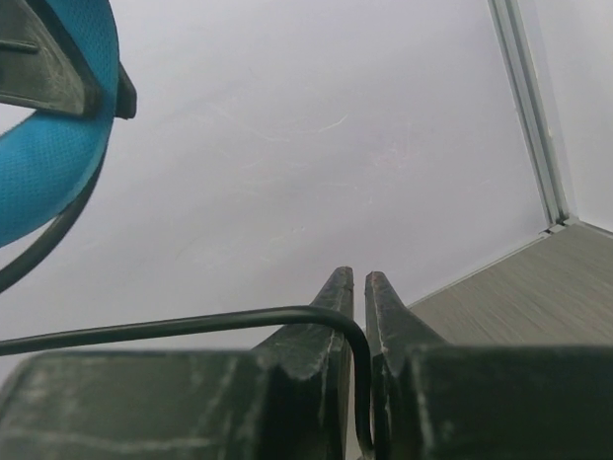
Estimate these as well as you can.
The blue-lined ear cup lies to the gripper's left.
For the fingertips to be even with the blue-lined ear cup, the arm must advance 36 millimeters.
